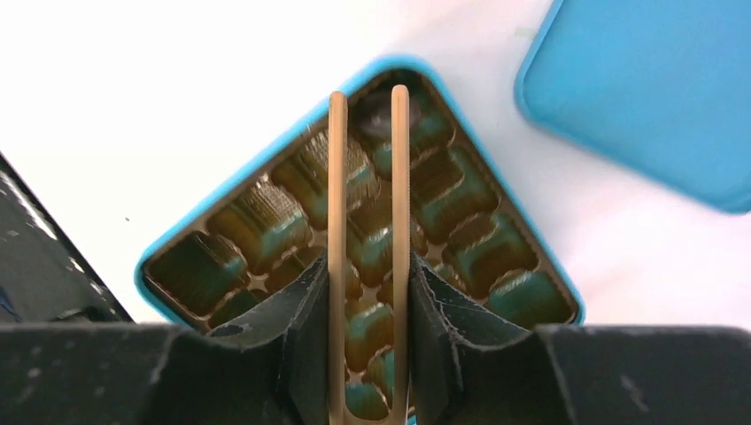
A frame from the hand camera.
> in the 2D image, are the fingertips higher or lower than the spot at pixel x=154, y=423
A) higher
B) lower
A
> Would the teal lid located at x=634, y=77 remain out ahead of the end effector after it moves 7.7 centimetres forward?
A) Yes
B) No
A
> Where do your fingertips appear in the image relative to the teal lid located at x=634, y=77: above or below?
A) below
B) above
A
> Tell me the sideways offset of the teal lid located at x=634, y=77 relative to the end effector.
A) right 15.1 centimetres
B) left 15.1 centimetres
A
